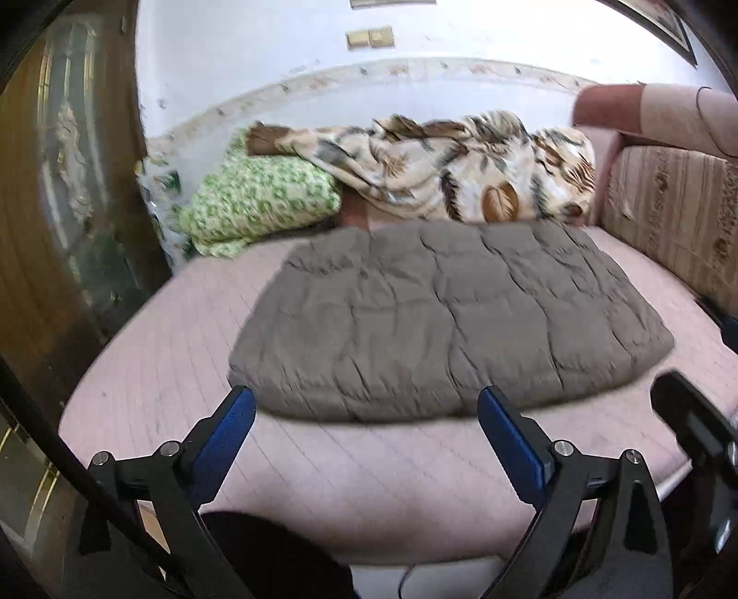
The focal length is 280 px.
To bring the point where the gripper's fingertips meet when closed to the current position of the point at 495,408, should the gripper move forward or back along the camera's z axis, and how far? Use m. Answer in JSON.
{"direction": "back", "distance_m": 0.036}

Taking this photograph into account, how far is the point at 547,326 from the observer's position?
0.761 ft

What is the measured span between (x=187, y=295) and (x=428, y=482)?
2.222 ft

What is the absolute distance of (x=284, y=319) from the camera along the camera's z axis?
0.31 m

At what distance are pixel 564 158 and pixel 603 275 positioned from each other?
2.138 ft

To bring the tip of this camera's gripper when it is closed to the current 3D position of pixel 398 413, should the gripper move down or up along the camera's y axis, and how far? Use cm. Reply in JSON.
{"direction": "down", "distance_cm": 5.8}

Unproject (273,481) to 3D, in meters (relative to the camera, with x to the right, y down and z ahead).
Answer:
(-0.090, 0.166, 0.225)

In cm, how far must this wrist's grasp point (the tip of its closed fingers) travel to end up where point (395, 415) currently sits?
12.8

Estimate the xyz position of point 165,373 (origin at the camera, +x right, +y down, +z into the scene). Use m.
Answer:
(-0.323, 0.106, 0.363)

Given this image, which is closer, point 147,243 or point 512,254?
point 512,254

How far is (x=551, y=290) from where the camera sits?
10.65 inches

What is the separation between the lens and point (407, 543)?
0.17 metres

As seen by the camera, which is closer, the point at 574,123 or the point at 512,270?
the point at 512,270

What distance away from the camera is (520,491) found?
66mm

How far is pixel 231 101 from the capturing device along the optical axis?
2.721ft

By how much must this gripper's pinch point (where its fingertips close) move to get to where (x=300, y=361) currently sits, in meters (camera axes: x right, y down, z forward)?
(-0.062, 0.014, 0.125)

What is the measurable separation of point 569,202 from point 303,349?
2.684ft

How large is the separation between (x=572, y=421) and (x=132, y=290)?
1.36 m

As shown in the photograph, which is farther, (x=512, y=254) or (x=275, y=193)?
(x=275, y=193)

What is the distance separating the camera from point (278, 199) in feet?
2.25

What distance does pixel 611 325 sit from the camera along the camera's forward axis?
0.739 feet

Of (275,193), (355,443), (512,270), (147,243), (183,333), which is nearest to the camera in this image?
(355,443)

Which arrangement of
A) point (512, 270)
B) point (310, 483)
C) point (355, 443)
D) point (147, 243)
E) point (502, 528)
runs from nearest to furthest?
point (502, 528) < point (310, 483) < point (355, 443) < point (512, 270) < point (147, 243)

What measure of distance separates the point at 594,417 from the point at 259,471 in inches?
14.02

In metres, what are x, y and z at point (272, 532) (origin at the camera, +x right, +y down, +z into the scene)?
(-0.083, 0.195, 0.179)

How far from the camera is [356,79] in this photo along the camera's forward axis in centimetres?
79.0

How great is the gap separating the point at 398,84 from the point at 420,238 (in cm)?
83.5
